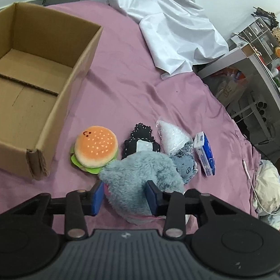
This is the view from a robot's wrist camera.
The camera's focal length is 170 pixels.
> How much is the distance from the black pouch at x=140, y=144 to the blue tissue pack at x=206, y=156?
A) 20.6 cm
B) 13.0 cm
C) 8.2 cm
B
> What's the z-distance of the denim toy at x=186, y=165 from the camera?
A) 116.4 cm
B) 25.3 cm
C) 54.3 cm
B
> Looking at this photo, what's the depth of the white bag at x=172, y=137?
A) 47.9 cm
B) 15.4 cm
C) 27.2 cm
C
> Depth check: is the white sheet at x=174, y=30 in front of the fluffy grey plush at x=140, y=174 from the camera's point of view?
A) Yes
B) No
B
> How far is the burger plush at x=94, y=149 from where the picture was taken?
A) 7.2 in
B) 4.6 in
A
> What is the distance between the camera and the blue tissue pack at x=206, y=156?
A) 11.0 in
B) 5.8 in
A
